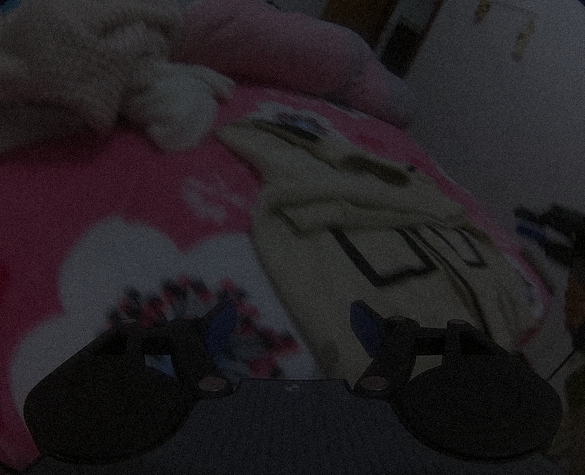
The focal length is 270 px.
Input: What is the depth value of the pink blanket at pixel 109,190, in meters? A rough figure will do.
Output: Approximately 0.22 m.
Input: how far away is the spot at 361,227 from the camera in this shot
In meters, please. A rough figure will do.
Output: Approximately 0.31 m.
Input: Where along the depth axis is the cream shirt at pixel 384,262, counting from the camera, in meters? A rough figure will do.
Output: Approximately 0.27 m.
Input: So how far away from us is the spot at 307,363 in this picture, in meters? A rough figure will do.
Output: Approximately 0.17 m.
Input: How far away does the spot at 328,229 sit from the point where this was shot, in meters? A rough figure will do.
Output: Approximately 0.28 m.
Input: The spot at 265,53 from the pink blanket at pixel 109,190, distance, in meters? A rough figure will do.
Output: Approximately 0.56 m.
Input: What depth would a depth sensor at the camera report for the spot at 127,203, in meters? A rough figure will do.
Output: Approximately 0.21 m.
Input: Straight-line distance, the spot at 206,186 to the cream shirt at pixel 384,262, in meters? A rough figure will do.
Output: Approximately 0.20 m.
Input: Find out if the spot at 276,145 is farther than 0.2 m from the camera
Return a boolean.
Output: True
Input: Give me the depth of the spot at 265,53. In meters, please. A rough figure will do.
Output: Approximately 0.57 m.
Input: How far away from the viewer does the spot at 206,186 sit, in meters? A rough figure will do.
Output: Approximately 0.28 m.
